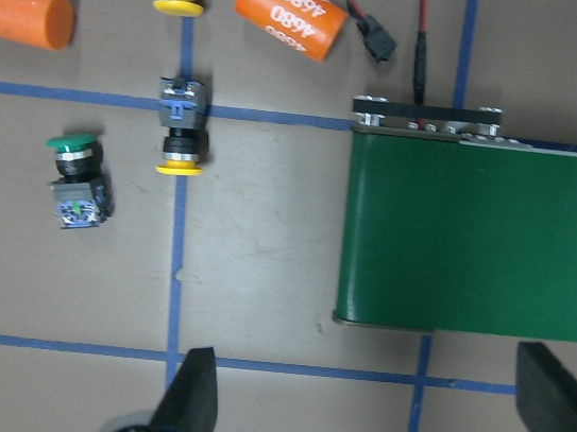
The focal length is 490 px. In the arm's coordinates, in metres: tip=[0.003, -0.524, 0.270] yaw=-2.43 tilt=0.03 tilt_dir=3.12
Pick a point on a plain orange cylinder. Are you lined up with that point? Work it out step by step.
Plain orange cylinder: pixel (19, 13)
Spot straight below the gripper: (333, 201)
Offset right in the picture ≈ -0.239 m
Offset up in the picture ≈ 0.160 m
Picture right, in the arm's axes = (cos(yaw), sin(yaw)) = (cos(-2.43), sin(-2.43)) = (-0.757, -0.653)
Picture up, in the arm's axes = (-sin(yaw), cos(yaw)) = (0.653, -0.757)
Move = offset right * picture right + offset up * picture up = -0.239 * (-0.757, -0.653) + 0.160 * (0.653, -0.757) = (0.285, 0.035) m
Target = tip + move = (0.003, -0.524) + (0.285, 0.035) = (0.288, -0.489) m
Distance to move = sqrt(0.285^2 + 0.035^2) = 0.287 m
Lined up (within 0.02 m)? 0.287 >= 0.02, so no
